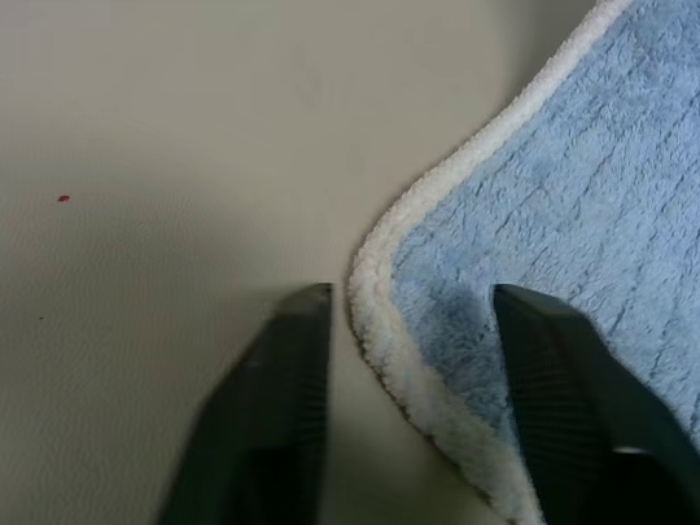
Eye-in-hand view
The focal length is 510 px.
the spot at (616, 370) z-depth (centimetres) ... 6.9
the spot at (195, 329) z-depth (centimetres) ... 9.9
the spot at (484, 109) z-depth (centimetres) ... 12.6
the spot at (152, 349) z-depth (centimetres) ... 9.7
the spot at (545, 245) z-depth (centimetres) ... 11.7
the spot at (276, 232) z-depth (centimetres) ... 10.8
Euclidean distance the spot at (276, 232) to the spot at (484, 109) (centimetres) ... 6.1
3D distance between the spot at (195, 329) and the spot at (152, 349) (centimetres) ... 0.8
